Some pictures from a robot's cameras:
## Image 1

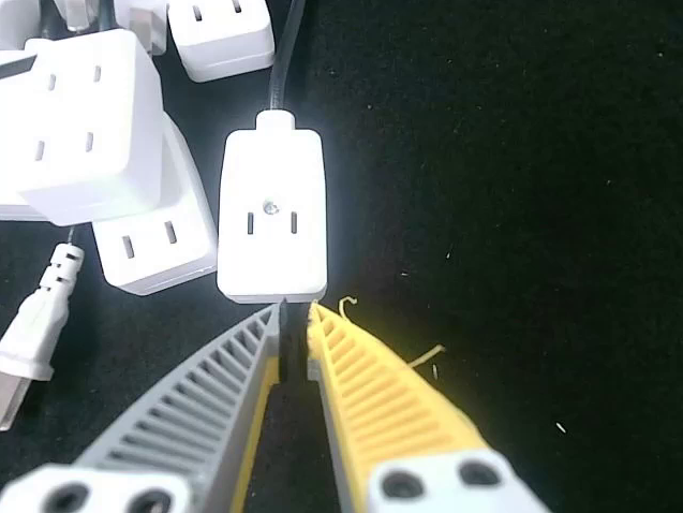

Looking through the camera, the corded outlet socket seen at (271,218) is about 137 mm away.
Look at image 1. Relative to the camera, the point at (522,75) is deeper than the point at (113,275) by 38 mm.
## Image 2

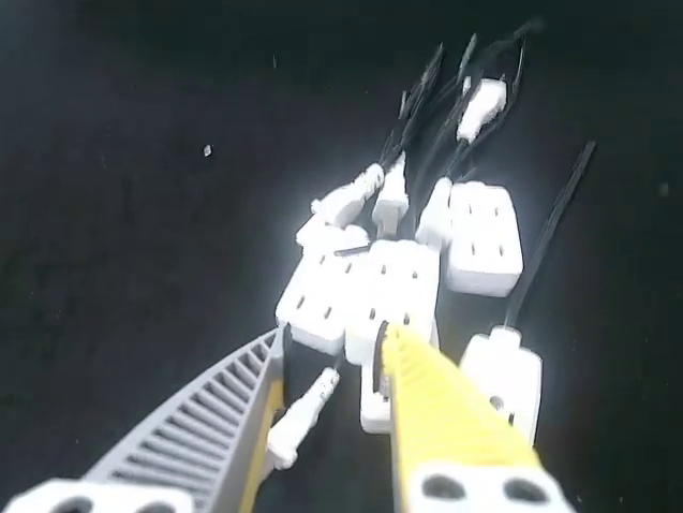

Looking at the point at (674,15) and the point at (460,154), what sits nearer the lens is the point at (460,154).
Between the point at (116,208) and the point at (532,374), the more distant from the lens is the point at (116,208).
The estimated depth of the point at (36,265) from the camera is 241 mm.
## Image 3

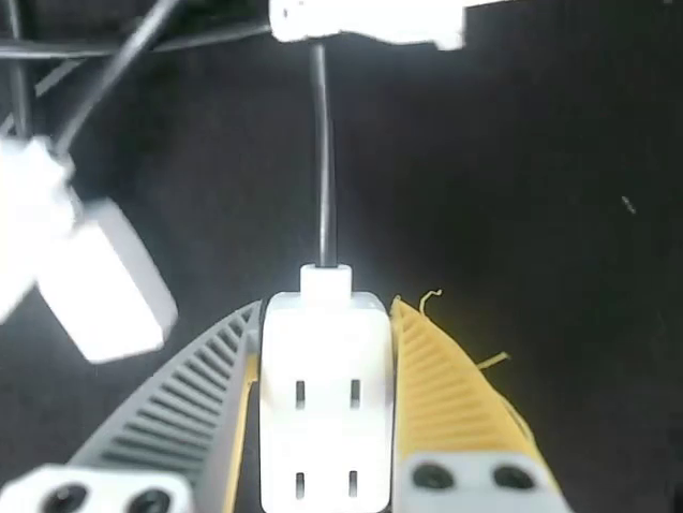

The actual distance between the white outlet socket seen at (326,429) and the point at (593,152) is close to 118 mm.
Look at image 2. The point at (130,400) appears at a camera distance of 205 mm.
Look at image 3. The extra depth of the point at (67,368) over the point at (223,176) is 33 mm.
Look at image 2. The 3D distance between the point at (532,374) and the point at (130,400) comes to 163 mm.
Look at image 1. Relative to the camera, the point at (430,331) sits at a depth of 153 mm.
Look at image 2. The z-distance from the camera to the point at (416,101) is 297 mm.
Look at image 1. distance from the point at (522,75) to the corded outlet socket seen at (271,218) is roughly 108 mm
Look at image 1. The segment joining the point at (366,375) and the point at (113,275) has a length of 81 mm.
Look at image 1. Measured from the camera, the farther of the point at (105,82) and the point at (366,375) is the point at (105,82).
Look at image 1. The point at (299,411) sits 147 mm from the camera.
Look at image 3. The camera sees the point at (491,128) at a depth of 152 mm.
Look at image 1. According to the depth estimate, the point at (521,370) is 150 mm from the camera.
